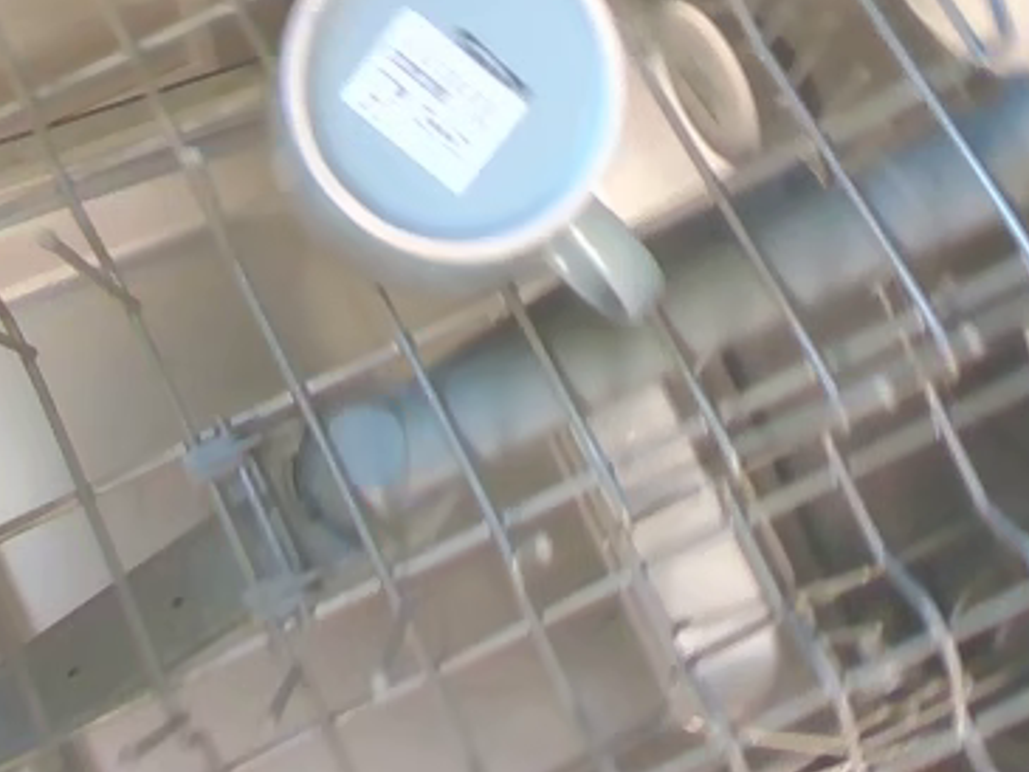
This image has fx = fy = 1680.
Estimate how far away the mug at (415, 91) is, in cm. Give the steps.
Physical span ~ 7.6 cm
Edge pixels: (280, 69), (621, 127)
Span in the image = sqrt((621 - 280)**2 + (127 - 69)**2) = 346 px
Distance = focal length * physical span / span in the image = 1680 * 7.6 / 346 = 36.9 cm
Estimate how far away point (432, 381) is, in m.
0.46
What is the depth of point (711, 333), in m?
0.46
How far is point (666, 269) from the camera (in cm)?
45.7
